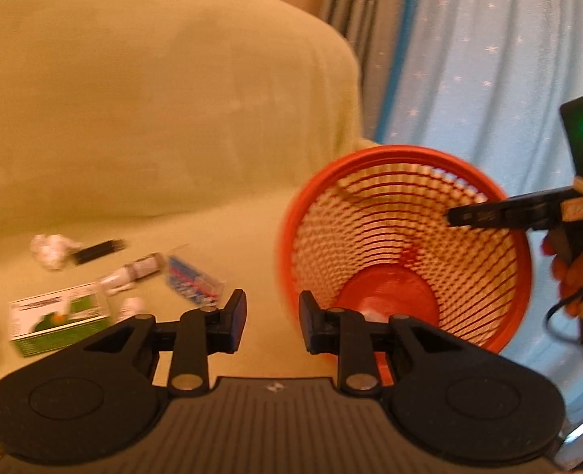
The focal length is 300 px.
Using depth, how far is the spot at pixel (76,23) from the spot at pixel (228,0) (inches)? Approximately 10.0 in.
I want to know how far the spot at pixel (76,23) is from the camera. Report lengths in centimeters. Approximately 21.2 cm.
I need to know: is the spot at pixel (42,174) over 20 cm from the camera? Yes.
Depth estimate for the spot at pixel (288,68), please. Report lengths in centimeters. Approximately 52.7 cm.
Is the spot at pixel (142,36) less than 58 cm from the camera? Yes.
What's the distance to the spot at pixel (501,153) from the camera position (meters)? Approximately 0.634 m.
